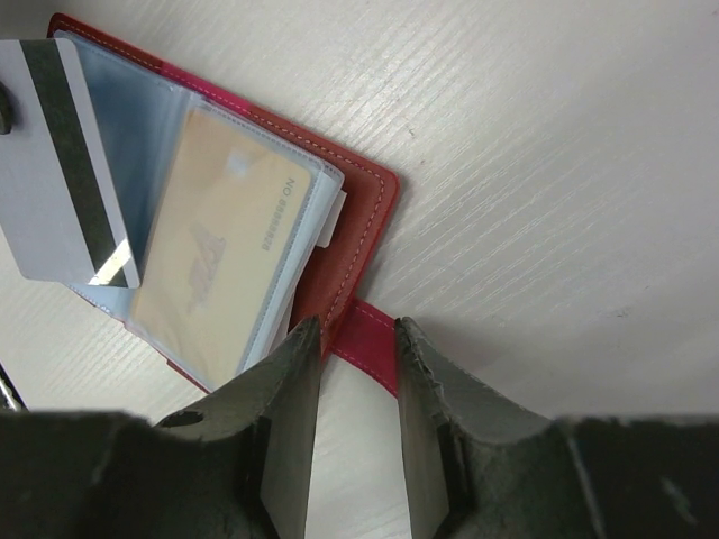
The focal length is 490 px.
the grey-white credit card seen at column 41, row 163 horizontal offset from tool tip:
left 109 mm
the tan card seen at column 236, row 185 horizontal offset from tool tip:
left 39 mm
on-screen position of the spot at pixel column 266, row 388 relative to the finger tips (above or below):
below
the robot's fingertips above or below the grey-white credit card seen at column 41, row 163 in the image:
below
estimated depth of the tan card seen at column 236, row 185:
158 mm
